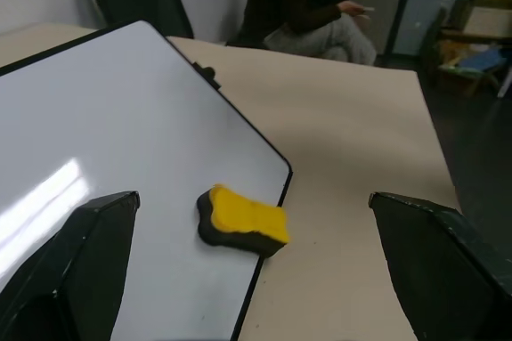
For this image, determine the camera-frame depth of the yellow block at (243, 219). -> 23.0 centimetres
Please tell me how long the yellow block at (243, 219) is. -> 6.9 centimetres
